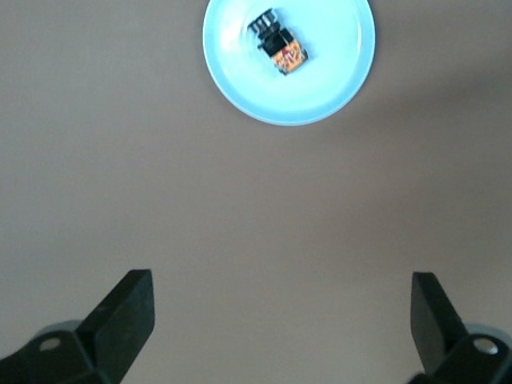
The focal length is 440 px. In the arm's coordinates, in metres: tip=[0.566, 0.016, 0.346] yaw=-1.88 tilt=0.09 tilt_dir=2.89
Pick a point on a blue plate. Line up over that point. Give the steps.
Blue plate: at (329, 2)
Where the gripper would land: (298, 130)
Offset right in the picture ≈ 0.036 m
Offset up in the picture ≈ 0.142 m
Picture right, in the arm's axes = (cos(yaw), sin(yaw)) = (cos(-1.88), sin(-1.88)) = (-0.304, -0.953)
Picture up, in the arm's axes = (-sin(yaw), cos(yaw)) = (0.953, -0.304)
Move = offset right * picture right + offset up * picture up = 0.036 * (-0.304, -0.953) + 0.142 * (0.953, -0.304) = (0.124, -0.077) m
Target = tip + move = (0.566, 0.016) + (0.124, -0.077) = (0.690, -0.061) m
Length of the move = sqrt(0.124^2 + (-0.077)^2) = 0.146 m
Already lined up (within 0.02 m)? 0.146 >= 0.02, so no
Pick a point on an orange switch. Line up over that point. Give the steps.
Orange switch: at (280, 47)
Where the gripper would land: (298, 130)
Offset right in the picture ≈ -0.017 m
Offset up in the picture ≈ 0.095 m
Picture right, in the arm's axes = (cos(yaw), sin(yaw)) = (cos(-1.88), sin(-1.88)) = (-0.304, -0.953)
Picture up, in the arm's axes = (-sin(yaw), cos(yaw)) = (0.953, -0.304)
Move = offset right * picture right + offset up * picture up = -0.017 * (-0.304, -0.953) + 0.095 * (0.953, -0.304) = (0.096, -0.013) m
Target = tip + move = (0.566, 0.016) + (0.096, -0.013) = (0.662, 0.003) m
Length of the move = sqrt(0.096^2 + (-0.013)^2) = 0.097 m
Already lined up (within 0.02 m)? 0.097 >= 0.02, so no
